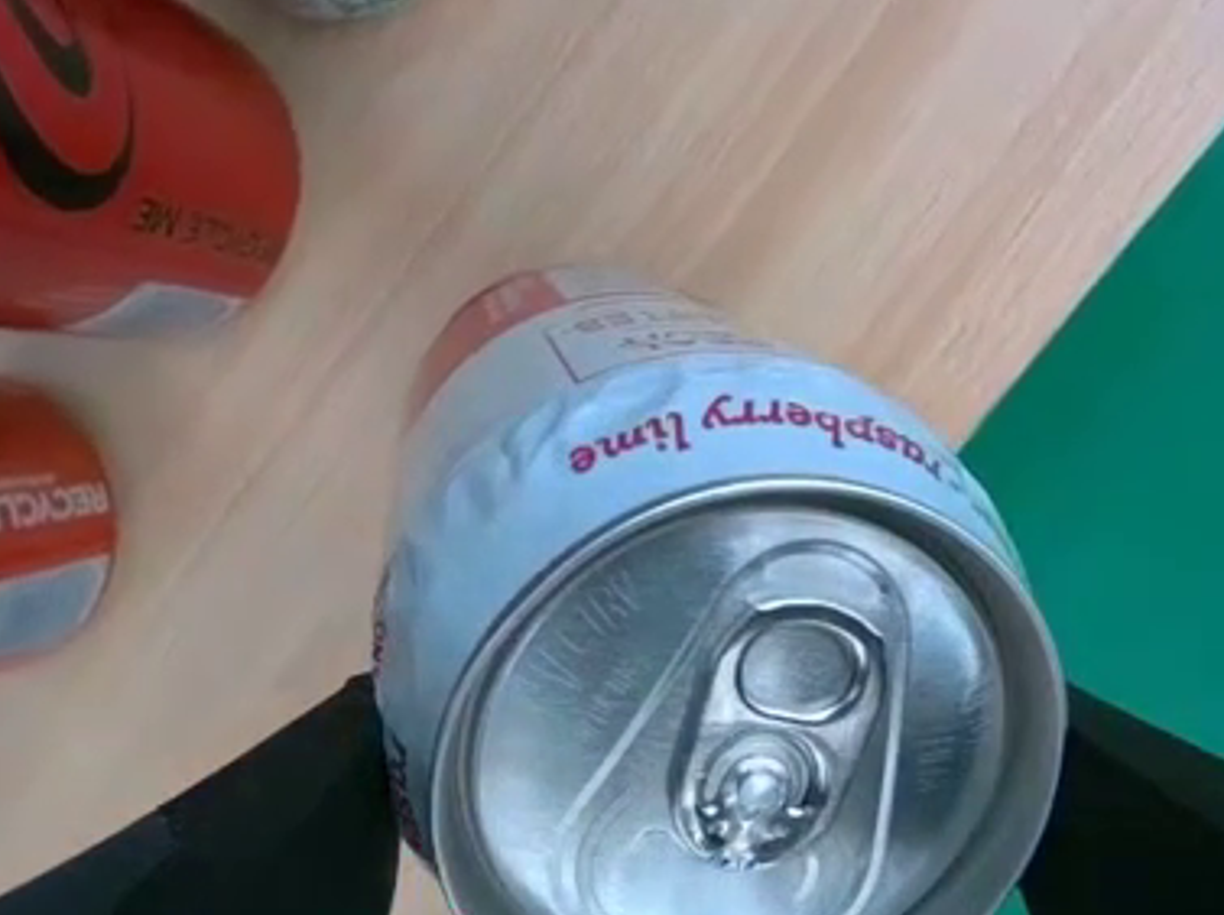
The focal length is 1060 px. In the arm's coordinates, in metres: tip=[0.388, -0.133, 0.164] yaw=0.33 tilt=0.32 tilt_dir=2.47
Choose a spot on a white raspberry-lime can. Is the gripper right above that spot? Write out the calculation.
White raspberry-lime can: at (712, 705)
Where the gripper would land: (725, 735)
Error right in the image ≈ 0.001 m
Error up in the image ≈ 0.008 m
Image right, in the arm's axes = (cos(yaw), sin(yaw)) = (cos(0.33), sin(0.33)) = (0.946, 0.324)
Image up, in the arm's axes = (-sin(yaw), cos(yaw)) = (-0.324, 0.946)
Move = error right · image right + error up · image up = 0.001 · (0.946, 0.324) + 0.008 · (-0.324, 0.946) = (-0.002, 0.008) m
New position = tip + move = (0.388, -0.133) + (-0.002, 0.008) = (0.386, -0.125) m
Length of the move = √((-0.002)² + 0.008²) = 0.008 m
Lined up (within 0.02 m)? 0.008 < 0.02, so yes
